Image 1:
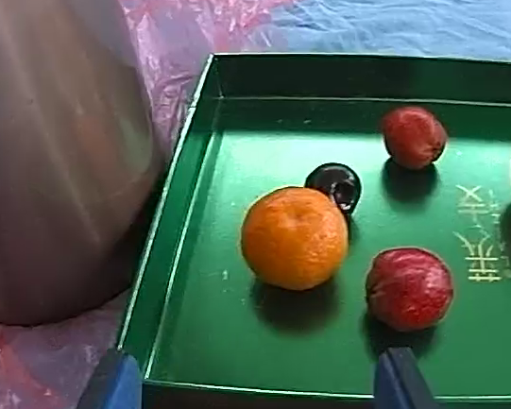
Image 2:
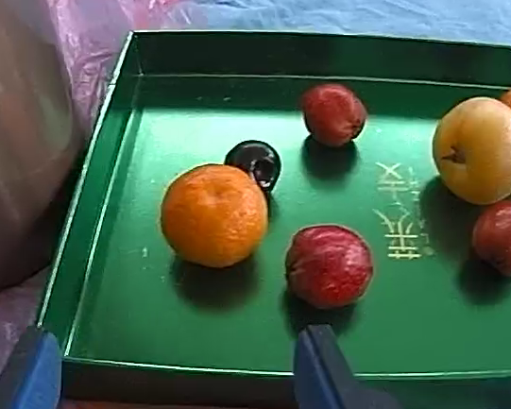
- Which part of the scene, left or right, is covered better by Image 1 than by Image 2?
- left
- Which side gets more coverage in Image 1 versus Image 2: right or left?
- left
